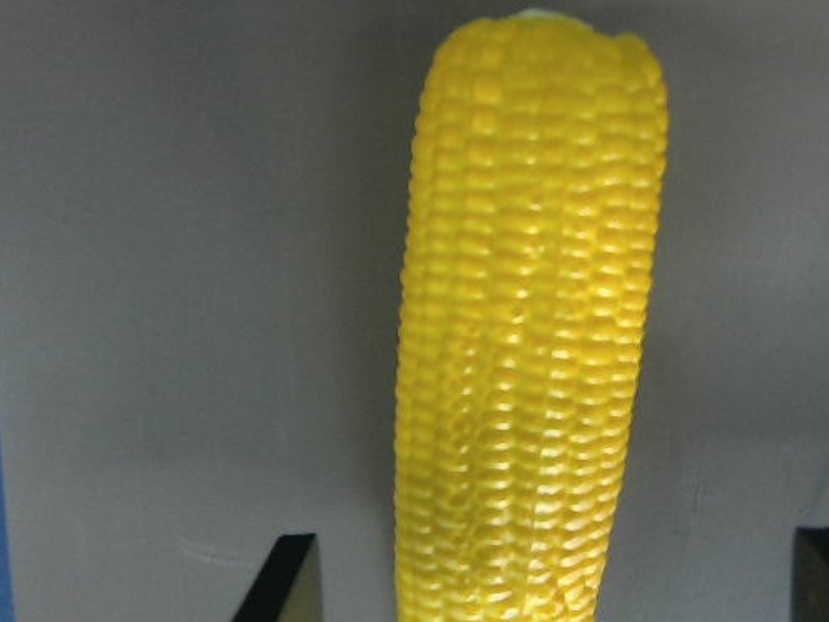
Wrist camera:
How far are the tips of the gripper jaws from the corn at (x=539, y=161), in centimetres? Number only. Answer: 8
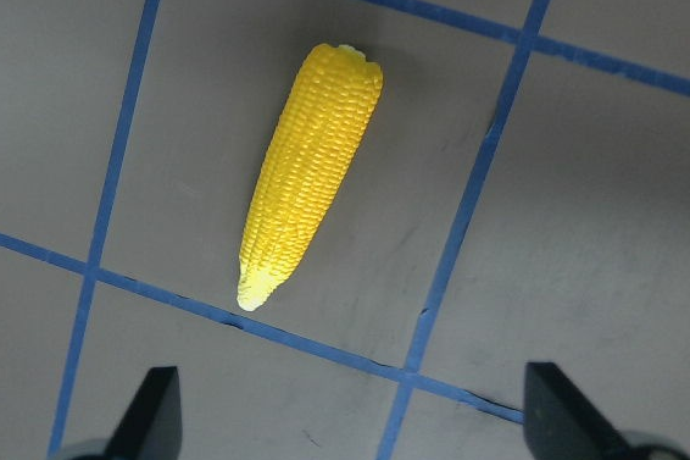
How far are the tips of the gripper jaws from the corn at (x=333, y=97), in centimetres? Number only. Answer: 19
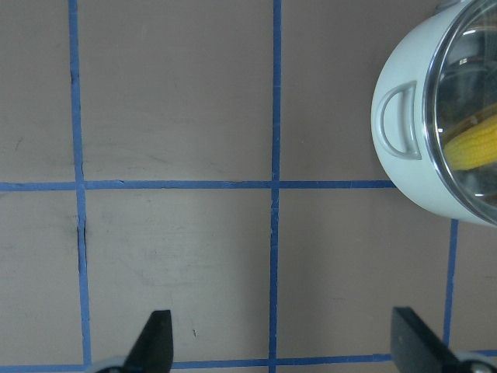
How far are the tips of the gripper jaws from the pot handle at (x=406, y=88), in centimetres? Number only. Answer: 26
